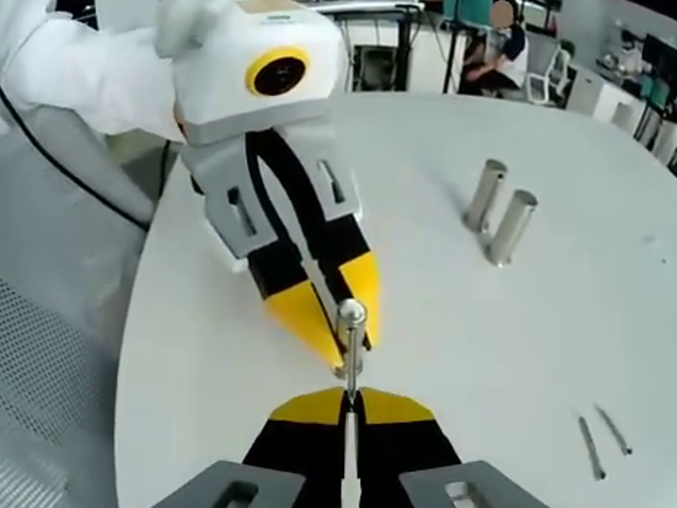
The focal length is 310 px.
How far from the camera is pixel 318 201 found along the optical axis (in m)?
0.15

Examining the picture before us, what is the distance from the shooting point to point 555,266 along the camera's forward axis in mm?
229

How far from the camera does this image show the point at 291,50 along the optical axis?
0.318ft

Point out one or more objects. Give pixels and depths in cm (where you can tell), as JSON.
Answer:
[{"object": "upright metal pin", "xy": [350, 317], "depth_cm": 12.6}, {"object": "thin cotter pin", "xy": [347, 362]}]

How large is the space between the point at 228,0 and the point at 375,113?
0.38m

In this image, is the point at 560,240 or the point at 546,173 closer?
the point at 560,240

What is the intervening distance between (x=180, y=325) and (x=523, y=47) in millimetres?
2557

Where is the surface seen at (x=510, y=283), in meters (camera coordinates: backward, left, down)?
(-0.217, -0.136, 0.023)

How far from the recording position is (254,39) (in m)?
0.09

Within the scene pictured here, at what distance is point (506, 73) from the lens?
172.8 cm

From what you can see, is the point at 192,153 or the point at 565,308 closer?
the point at 192,153

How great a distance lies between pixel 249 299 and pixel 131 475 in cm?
14.8

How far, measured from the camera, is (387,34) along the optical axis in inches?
61.95

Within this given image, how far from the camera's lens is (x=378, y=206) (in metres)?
0.28

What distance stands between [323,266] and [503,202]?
0.23 meters

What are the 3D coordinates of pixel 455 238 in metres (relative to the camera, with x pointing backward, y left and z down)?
(-0.250, -0.099, -0.013)

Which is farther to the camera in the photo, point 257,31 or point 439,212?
point 439,212

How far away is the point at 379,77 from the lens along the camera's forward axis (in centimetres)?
226.6
